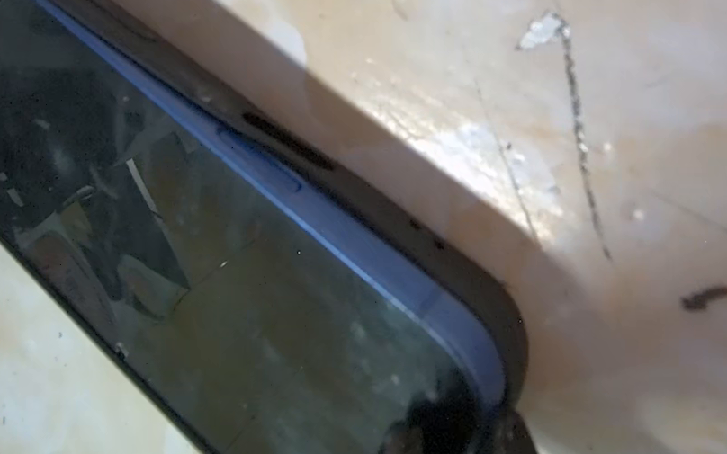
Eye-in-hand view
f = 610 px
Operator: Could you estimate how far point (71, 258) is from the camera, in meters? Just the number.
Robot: 0.147
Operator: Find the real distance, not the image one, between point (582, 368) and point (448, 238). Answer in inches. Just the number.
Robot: 1.1
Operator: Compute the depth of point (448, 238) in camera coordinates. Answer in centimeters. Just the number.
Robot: 10.3
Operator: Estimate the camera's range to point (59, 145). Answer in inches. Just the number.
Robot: 5.3
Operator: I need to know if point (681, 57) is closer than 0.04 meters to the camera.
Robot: no
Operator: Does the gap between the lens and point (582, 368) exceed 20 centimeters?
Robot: no
